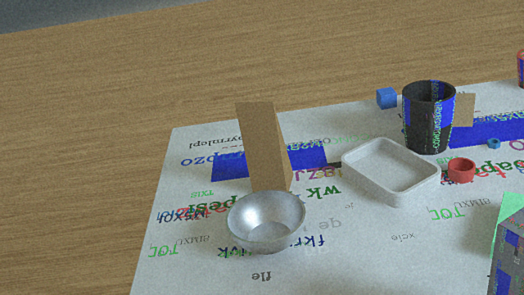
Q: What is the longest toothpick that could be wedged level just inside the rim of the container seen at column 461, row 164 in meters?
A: 0.030 m.
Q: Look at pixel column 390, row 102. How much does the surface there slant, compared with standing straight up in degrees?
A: 0°.
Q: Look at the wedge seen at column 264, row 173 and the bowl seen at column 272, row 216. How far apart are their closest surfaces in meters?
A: 0.038 m.
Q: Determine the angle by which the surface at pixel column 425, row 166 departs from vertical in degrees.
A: 2°.
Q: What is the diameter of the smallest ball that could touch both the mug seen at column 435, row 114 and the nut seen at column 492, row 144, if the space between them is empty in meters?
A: 0.052 m.
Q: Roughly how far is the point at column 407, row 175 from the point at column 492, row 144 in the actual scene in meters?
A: 0.141 m.
